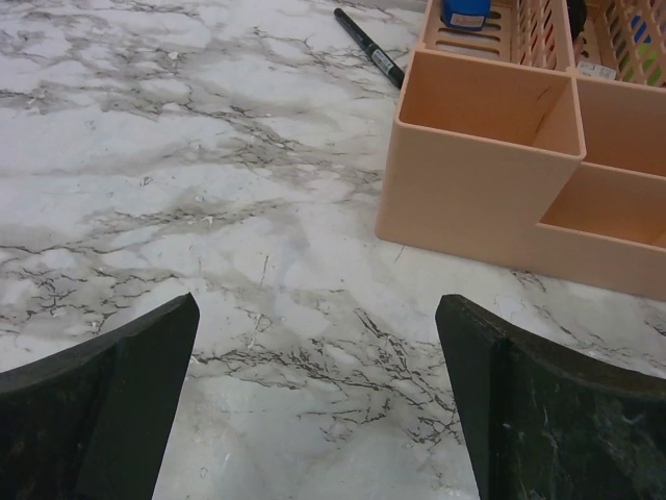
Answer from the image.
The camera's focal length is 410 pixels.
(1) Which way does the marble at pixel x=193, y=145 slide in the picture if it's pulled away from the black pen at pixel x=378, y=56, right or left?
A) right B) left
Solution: B
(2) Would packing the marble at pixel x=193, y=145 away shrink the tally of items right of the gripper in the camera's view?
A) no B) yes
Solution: A
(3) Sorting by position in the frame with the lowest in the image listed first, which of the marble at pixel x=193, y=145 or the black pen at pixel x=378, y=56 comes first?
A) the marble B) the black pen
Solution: A
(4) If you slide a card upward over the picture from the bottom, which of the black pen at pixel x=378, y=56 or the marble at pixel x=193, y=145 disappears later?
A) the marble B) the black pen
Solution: B
